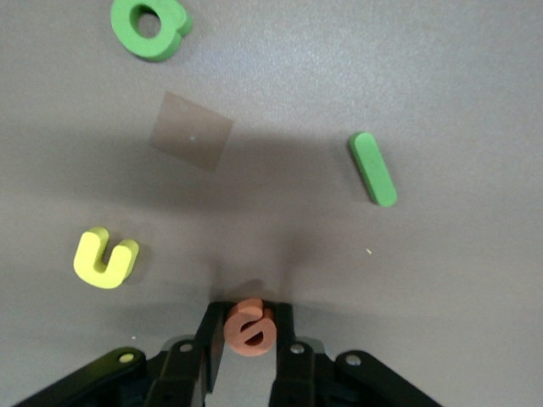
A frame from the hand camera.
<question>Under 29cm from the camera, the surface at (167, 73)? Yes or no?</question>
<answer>yes</answer>
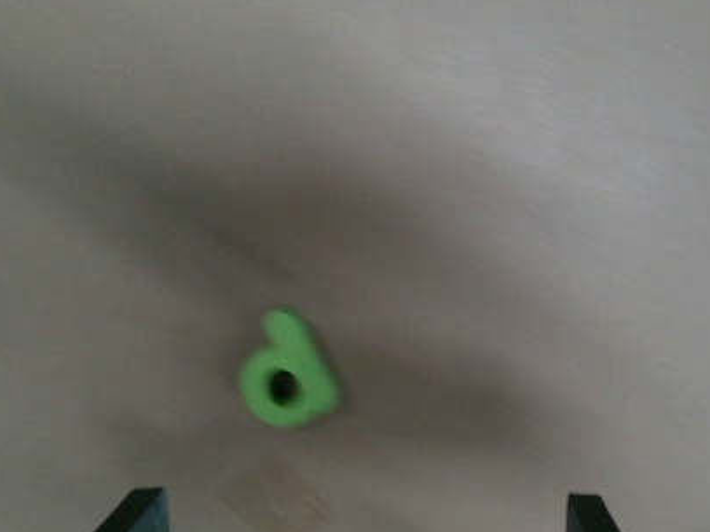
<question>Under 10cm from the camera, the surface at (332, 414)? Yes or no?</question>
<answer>no</answer>
